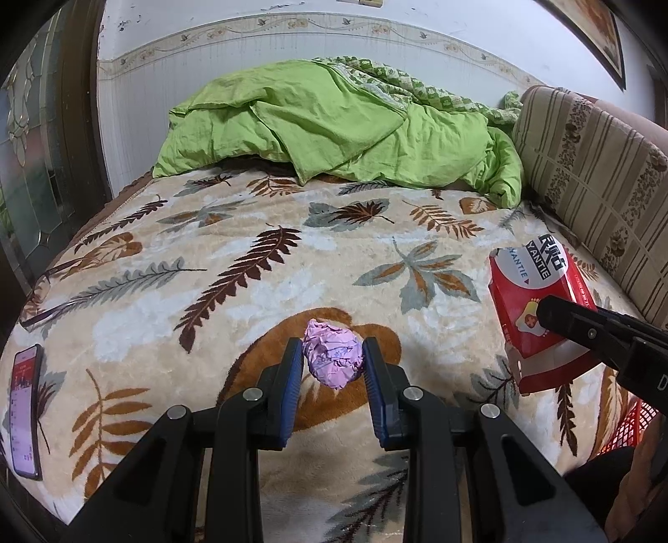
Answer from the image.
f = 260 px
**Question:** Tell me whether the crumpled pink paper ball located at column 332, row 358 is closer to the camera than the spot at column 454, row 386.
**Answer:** yep

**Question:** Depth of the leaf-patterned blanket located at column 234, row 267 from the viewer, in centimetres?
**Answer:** 29.3 centimetres

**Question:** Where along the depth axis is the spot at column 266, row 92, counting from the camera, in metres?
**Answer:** 0.470 metres

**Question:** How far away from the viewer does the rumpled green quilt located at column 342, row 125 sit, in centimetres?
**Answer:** 52.4 centimetres

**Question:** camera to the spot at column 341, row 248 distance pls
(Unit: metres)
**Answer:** 0.346 metres

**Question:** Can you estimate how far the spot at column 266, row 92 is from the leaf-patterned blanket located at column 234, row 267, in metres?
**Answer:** 0.458 metres

